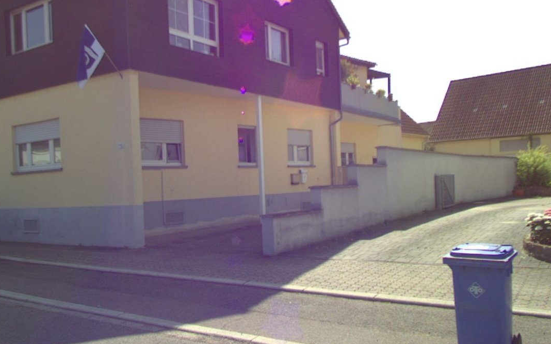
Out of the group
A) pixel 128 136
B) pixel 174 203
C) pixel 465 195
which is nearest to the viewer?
pixel 128 136

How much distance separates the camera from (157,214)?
14257mm

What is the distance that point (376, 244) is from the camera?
36.1 feet

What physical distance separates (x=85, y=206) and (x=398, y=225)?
8293mm

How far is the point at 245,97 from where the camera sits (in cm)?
1619

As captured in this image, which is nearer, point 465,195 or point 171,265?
point 171,265

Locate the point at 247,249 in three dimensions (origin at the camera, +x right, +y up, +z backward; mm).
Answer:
(-624, -1655, -11272)

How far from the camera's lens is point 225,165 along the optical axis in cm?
1633

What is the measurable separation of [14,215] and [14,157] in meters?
1.66

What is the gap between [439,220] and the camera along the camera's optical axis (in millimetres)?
15035

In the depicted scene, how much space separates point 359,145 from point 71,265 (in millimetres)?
18548

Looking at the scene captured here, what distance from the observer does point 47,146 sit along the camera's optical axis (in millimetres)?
15931

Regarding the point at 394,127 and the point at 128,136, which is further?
the point at 394,127

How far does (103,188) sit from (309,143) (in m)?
9.40

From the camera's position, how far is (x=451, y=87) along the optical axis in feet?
159

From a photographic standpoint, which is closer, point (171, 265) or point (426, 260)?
point (426, 260)

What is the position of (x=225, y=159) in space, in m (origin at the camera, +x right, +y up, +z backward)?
(-1.61, 0.37, -16.38)

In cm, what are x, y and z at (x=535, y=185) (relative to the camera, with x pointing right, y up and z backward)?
(1268, -66, -2638)

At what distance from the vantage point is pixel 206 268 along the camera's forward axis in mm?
9035

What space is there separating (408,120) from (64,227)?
85.7ft

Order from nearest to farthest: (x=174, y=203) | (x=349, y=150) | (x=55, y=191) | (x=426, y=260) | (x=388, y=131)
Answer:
(x=426, y=260) < (x=55, y=191) < (x=174, y=203) < (x=349, y=150) < (x=388, y=131)

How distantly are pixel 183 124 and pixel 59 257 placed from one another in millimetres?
5524

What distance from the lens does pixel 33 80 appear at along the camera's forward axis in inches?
536
